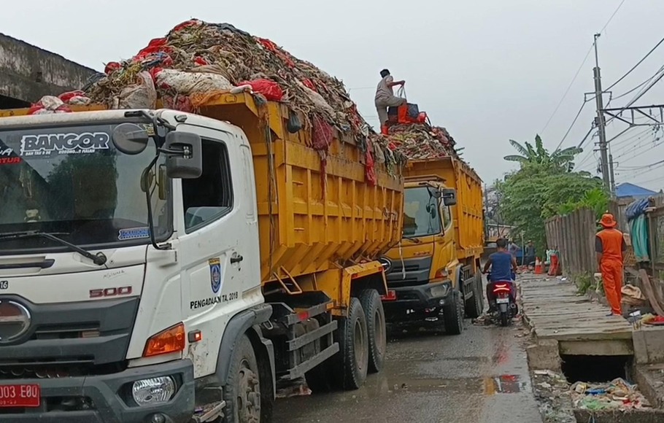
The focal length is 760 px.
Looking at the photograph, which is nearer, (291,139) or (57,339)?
(57,339)

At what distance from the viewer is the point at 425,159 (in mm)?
13219

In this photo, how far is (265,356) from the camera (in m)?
5.86

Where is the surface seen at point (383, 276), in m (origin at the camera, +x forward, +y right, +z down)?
(10.02, 0.68, 0.85)

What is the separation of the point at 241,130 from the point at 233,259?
1067 mm

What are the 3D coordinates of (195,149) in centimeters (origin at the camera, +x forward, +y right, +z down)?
(455, -82, -37)

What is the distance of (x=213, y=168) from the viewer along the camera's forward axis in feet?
17.9

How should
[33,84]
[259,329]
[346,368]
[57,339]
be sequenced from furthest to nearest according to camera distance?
[33,84] → [346,368] → [259,329] → [57,339]

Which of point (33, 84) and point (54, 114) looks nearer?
point (54, 114)

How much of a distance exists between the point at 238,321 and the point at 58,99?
7.17ft

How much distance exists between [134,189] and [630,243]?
10.3 meters

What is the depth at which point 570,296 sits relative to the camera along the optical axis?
15852 mm

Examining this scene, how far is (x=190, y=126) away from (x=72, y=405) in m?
1.93

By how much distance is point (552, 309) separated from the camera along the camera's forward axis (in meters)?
13.1

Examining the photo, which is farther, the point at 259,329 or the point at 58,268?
the point at 259,329

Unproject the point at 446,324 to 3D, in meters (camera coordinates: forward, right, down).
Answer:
(12.46, 1.88, 1.84)

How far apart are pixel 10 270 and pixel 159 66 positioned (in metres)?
2.53

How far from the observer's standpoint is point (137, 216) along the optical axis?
4.46m

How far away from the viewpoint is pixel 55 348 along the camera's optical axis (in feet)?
13.7

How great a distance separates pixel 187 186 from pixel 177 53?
2.06 meters

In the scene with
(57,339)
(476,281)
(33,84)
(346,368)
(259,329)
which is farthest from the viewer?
(476,281)

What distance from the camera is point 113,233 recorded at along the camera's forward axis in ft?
14.4

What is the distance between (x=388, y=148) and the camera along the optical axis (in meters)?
10.1
